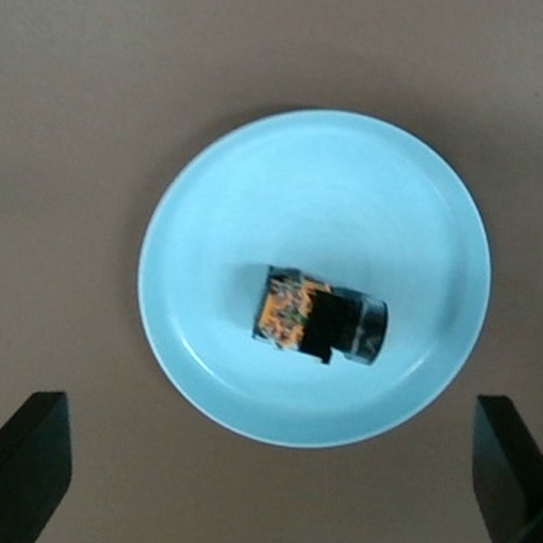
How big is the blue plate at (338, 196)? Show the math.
True size ≈ 18.6 cm
Edges: (139, 278), (488, 278)
Size in pixels = 488 - 139 = 349 px
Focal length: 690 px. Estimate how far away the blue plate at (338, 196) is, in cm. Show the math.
Depth = focal length · true size / size in pixels = 690 · 18.6 / 349 = 36.8 cm
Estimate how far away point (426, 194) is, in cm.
37.1
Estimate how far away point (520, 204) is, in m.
0.386
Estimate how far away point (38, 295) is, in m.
0.366
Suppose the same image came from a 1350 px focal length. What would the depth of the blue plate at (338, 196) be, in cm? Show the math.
Depth = focal length · true size / size in pixels = 1350 · 18.6 / 349 = 71.9 cm
